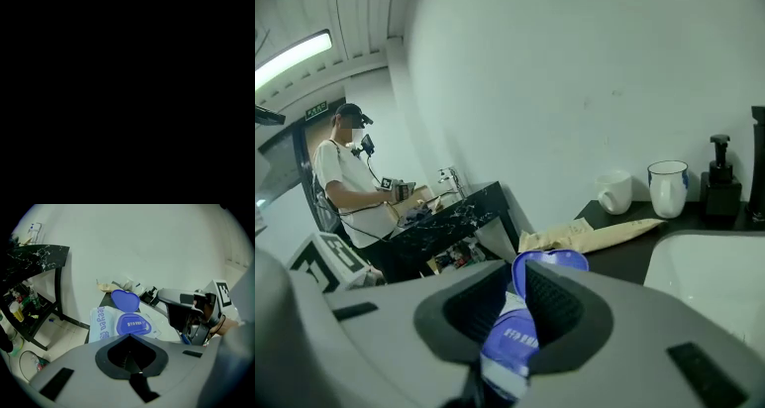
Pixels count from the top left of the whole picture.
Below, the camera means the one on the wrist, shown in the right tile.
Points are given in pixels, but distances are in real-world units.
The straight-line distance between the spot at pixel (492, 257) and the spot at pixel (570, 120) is 100.4 centimeters.
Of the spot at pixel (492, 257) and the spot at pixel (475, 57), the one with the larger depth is the spot at pixel (492, 257).
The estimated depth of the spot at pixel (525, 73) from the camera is 34.9 centimeters.
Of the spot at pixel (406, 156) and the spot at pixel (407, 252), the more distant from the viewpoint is the spot at pixel (406, 156).
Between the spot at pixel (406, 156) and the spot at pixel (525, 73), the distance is 155.1 centimeters.
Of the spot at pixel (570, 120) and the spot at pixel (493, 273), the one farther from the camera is the spot at pixel (570, 120).
